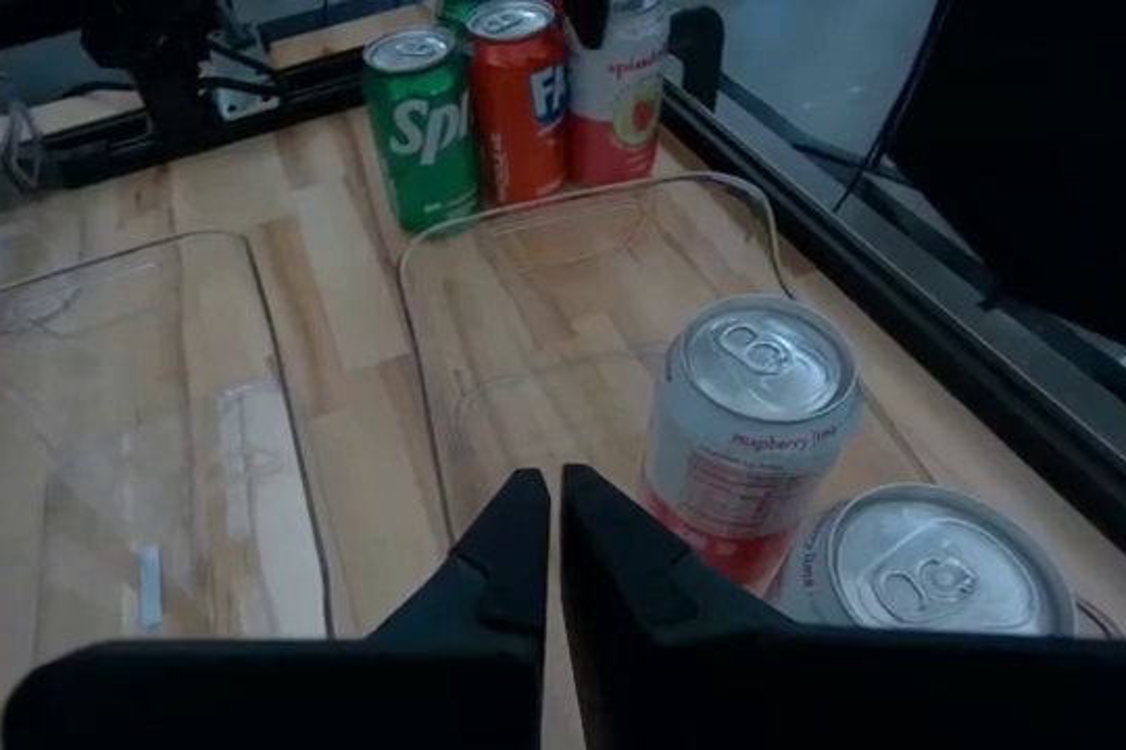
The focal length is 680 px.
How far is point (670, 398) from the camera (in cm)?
22.6
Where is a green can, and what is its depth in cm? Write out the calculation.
Pixel: (413, 82)
Edges: (376, 136), (470, 120)
Span in pixels = sqrt((470 - 376)**2 + (136 - 120)**2) = 95 px
Actual span ~ 5.9 cm
Depth = focal length * actual span / span in pixels = 680 * 5.9 / 95 = 42.2 cm
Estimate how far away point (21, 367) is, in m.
0.44
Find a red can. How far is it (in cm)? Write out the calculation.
Pixel: (520, 96)
Edges: (473, 103), (565, 98)
Span in pixels = sqrt((565 - 473)**2 + (103 - 98)**2) = 92 px
Actual span ~ 5.9 cm
Depth = focal length * actual span / span in pixels = 680 * 5.9 / 92 = 43.6 cm
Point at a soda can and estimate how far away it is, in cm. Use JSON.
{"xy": [910, 561], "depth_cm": 17.6}
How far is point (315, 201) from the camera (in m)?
0.53
